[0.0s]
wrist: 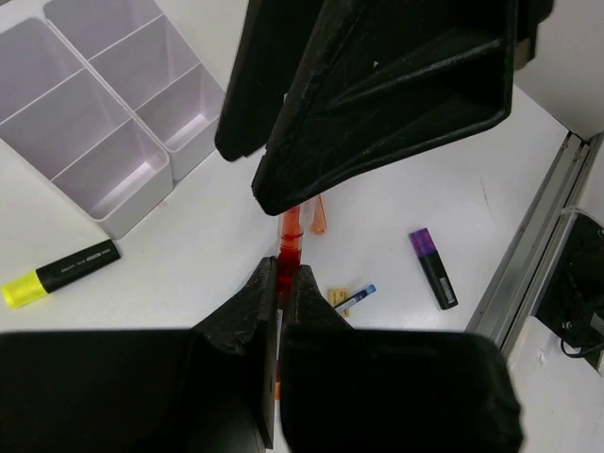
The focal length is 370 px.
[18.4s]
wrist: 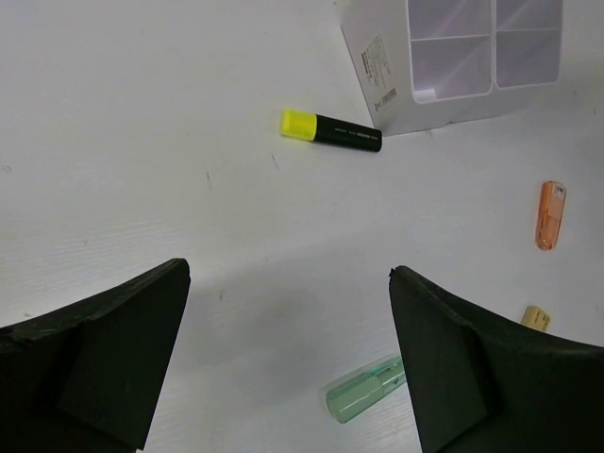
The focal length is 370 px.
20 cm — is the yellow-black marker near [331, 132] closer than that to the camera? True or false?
false
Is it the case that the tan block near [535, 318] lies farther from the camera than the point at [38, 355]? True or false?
true
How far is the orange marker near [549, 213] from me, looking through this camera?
I'd say 42.1 cm.
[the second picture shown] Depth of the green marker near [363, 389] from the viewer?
31.9 cm.
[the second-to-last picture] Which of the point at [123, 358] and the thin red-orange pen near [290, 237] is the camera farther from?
The thin red-orange pen near [290, 237], I'd say.
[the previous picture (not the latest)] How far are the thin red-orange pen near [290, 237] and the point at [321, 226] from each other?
They're about 31.6 cm apart.
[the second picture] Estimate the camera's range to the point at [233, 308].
Approximately 31.2 cm.
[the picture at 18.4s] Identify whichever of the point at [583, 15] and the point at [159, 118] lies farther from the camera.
The point at [583, 15] is further.
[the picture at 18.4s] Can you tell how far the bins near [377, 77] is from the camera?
It's roughly 36.4 cm from the lens.
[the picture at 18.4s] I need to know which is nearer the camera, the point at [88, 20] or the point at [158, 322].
The closer one is the point at [158, 322].
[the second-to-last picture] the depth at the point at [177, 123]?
I'd say 43.4 cm.
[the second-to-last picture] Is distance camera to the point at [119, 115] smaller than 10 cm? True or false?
false
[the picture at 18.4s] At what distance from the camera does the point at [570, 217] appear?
Approximately 44.5 cm.
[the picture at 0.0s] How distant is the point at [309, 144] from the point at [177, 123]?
Approximately 37.4 cm.
